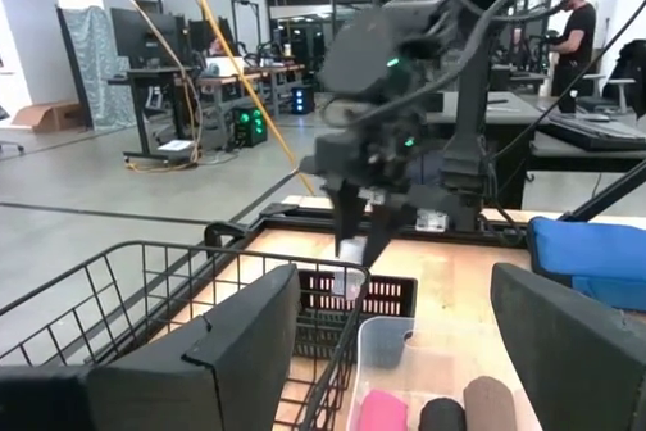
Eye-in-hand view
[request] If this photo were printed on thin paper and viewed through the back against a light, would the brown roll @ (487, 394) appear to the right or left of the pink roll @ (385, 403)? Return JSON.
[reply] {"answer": "left"}
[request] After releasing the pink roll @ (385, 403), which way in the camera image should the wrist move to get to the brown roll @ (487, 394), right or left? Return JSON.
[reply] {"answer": "right"}
